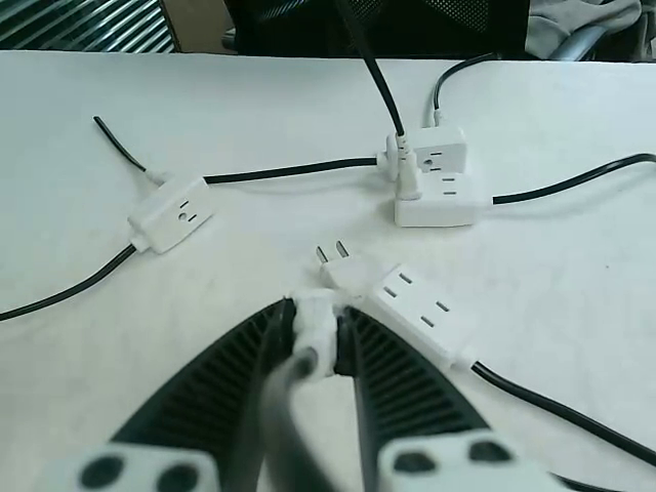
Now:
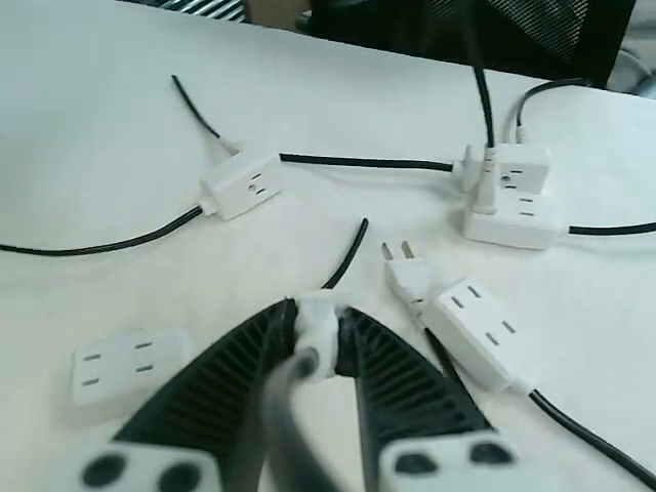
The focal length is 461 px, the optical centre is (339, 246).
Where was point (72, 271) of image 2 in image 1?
[11, 333]
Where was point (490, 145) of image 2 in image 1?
[400, 133]
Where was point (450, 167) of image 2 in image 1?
[374, 160]
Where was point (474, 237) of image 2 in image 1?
[405, 224]
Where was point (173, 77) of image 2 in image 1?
[96, 118]
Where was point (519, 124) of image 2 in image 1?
[436, 107]
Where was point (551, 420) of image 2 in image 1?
[497, 388]
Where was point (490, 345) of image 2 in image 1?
[426, 328]
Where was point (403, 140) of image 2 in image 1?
[329, 142]
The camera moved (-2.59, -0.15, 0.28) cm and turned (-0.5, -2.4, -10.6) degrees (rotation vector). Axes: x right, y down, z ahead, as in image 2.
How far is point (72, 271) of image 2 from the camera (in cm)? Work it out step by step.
In image 1: (11, 333)
Lens distortion: small
With the camera's turn undone = (11, 333) rotated by (0.5, 2.4, 10.6) degrees = (30, 268)
Shift in x = 30 - 72 = -42 px
Pixels from centre = 30 - 339 = -309 px
Depth = (focal length × move right - pixels from centre × move ahead) / shift = (461 × (-2.59) - (-309) × 0.28) / (-42) = (-1193.99 - (-86.52)) / (-42) = -1107.47 / (-42) = 26.4 cm
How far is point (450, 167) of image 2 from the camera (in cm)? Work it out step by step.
In image 1: (374, 160)
Lens distortion: small
With the camera's turn undone = (374, 160) rotated by (0.5, 2.4, 10.6) degrees = (409, 165)
Shift in x = 409 - 450 = -41 px
Pixels from centre = 409 - 339 = 70 px
Depth = (focal length × move right - pixels from centre × move ahead) / shift = (461 × (-2.59) - 70 × 0.28) / (-41) = (-1193.99 - 19.6) / (-41) = -1213.59 / (-41) = 29.6 cm
